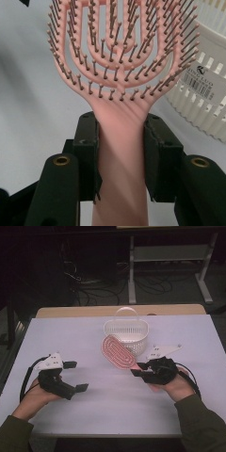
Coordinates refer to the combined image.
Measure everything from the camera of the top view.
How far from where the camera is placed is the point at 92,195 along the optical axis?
70mm

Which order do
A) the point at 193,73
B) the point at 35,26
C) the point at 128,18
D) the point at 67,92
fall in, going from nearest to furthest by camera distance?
the point at 128,18, the point at 193,73, the point at 67,92, the point at 35,26

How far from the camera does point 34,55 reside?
29.4 cm

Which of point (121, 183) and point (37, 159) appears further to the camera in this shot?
point (37, 159)

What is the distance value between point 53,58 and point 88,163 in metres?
0.25

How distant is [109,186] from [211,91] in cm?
13.4

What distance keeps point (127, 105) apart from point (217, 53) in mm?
109

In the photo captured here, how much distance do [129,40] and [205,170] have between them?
0.06 meters

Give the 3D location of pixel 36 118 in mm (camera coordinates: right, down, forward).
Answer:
(-86, 6, 224)

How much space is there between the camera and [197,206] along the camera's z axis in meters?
0.06

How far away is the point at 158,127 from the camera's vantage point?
8.2 cm

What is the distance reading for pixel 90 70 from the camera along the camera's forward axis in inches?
3.27

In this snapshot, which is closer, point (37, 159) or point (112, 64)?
point (112, 64)

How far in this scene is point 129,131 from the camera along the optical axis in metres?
0.08

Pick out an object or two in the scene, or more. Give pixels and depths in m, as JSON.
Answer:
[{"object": "brush handle", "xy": [121, 155], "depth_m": 0.079}]

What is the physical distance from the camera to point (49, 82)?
0.851 ft

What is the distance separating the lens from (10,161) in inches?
7.58

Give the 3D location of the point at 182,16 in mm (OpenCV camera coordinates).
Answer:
(31, -43, 94)
